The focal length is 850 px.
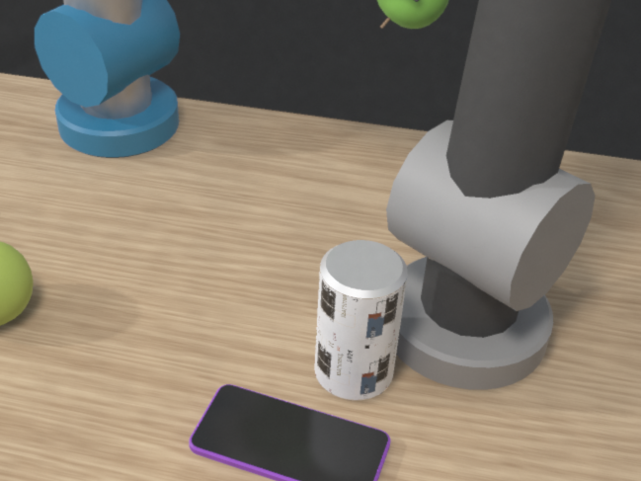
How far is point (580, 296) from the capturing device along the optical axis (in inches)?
31.80

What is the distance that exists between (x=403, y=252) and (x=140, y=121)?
0.333 m

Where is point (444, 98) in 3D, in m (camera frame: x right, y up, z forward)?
(0.355, 0.405, 2.459)

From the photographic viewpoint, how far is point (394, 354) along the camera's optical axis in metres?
0.686

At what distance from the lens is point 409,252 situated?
848 millimetres

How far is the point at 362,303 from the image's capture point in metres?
0.624

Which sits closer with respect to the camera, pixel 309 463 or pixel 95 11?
pixel 309 463

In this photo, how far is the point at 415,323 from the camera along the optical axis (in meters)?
0.721

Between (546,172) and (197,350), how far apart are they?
1.069 ft

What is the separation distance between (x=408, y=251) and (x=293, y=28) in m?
2.053

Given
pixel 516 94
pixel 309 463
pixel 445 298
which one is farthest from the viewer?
pixel 445 298

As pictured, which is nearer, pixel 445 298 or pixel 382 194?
pixel 445 298

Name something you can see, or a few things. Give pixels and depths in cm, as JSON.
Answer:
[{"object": "phone", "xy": [291, 444], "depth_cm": 65.1}, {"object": "can", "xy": [359, 318], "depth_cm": 63.4}]

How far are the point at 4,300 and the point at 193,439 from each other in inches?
8.06

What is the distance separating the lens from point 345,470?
2.083 ft

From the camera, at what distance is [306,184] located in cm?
93.1

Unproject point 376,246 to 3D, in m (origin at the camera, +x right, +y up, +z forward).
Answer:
(0.043, -0.005, 0.661)

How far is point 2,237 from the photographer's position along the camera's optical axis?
2.757 feet
